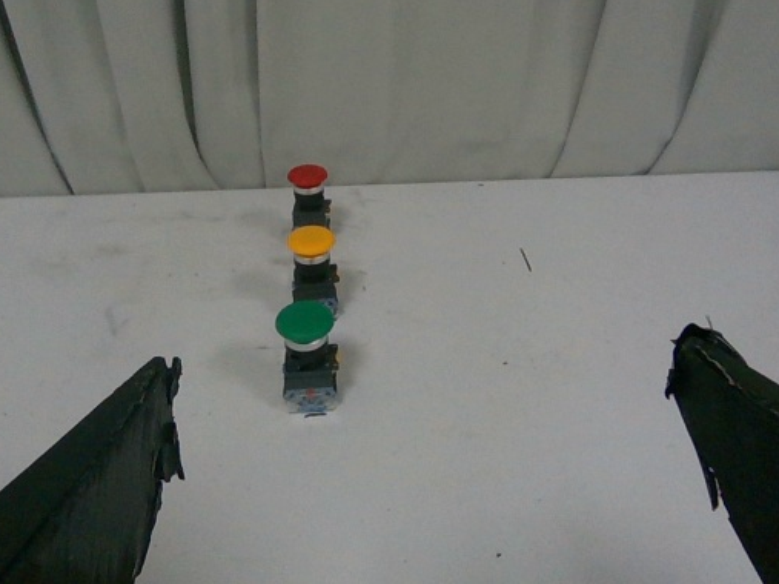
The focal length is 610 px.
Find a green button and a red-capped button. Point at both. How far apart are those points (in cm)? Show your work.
Green button: pixel (306, 321), depth ≈ 39.7 cm
Red-capped button: pixel (309, 175), depth ≈ 57.7 cm
Offset in the image plane ≈ 10.9 cm
Depth offset = 57.7 - 39.7 = 18.0 cm
Total distance = √(offset in the image plane² + depth offset²) = √(10.9² + 18.0²) = 21.0 cm
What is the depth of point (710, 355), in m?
0.094
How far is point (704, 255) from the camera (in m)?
0.582
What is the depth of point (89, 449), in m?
0.076
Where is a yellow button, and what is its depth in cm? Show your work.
Position in the image: (309, 242)
Edges: (288, 241), (334, 241)
Span in the image = 334 - 288 = 46 px
Actual span ≈ 3.6 cm
Depth = focal length × actual span / span in the image = 610 × 3.6 / 46 = 47.7 cm
